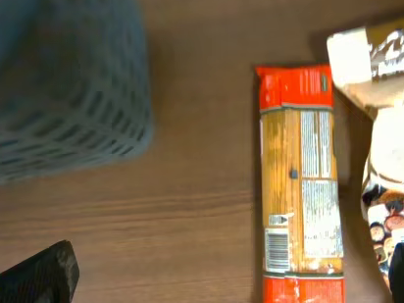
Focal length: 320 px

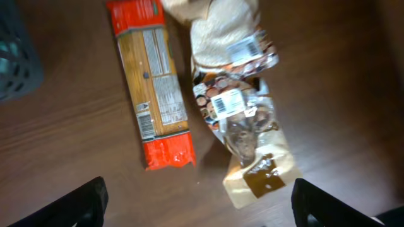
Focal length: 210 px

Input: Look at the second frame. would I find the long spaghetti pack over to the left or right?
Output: left
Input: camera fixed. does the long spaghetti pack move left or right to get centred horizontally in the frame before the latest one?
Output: left
